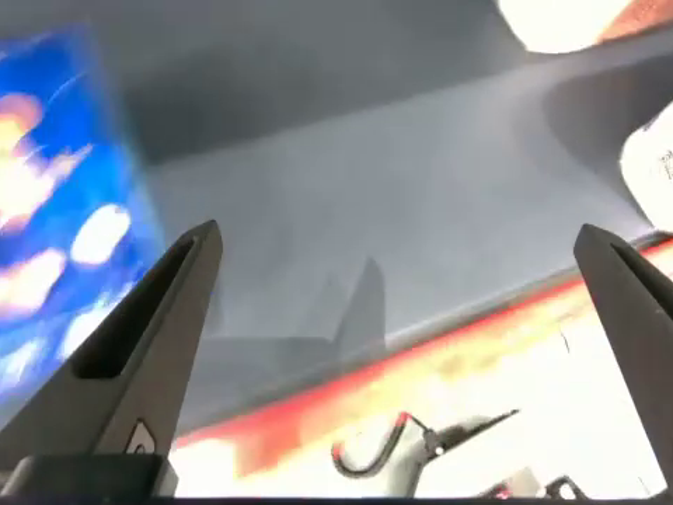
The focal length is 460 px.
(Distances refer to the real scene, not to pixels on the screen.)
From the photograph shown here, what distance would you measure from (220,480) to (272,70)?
23.8 centimetres

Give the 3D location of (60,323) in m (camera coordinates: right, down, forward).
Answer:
(-0.108, 0.028, 0.188)

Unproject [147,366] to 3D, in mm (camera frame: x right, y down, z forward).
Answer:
(-33, 20, 83)

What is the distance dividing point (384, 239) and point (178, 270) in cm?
17.0

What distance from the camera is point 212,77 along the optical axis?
0.295 metres

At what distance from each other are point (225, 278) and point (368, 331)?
8.1 cm

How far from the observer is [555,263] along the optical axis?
0.870ft

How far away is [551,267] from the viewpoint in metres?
0.264

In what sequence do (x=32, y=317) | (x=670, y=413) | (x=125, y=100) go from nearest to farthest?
(x=670, y=413) < (x=32, y=317) < (x=125, y=100)

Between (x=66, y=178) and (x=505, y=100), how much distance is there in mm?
259

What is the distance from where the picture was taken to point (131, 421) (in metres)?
0.077

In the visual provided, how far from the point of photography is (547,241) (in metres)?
0.270

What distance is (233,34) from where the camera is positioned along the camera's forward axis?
0.310 metres

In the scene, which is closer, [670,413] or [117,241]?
[670,413]

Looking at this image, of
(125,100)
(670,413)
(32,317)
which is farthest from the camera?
(125,100)

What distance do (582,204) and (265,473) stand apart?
9.43 inches

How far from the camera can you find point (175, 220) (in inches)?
10.21

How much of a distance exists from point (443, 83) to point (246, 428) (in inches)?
9.54

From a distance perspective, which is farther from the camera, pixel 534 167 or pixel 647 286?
pixel 534 167

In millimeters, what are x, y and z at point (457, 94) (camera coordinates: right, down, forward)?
(80, -104, 303)

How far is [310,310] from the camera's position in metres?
0.247

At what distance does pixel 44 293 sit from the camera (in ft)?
0.625
